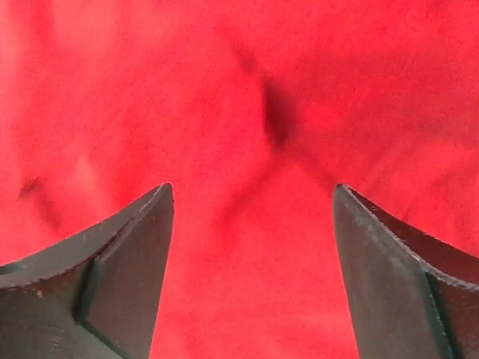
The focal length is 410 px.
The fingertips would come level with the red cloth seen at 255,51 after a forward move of 7.2 centimeters.
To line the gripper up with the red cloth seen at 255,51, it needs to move 0.1 centimeters to the right.
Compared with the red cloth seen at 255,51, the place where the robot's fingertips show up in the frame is lower.
